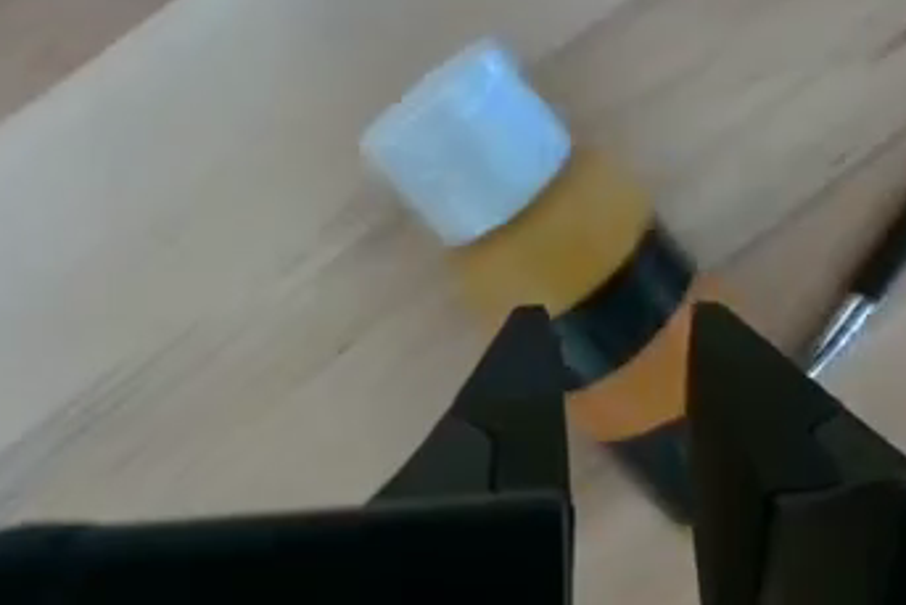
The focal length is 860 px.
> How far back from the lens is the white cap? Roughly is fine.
Around 0.14 m.
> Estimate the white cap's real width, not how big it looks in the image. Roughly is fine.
Around 0.03 m, I'd say.
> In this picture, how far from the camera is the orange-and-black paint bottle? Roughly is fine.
0.14 m from the camera.
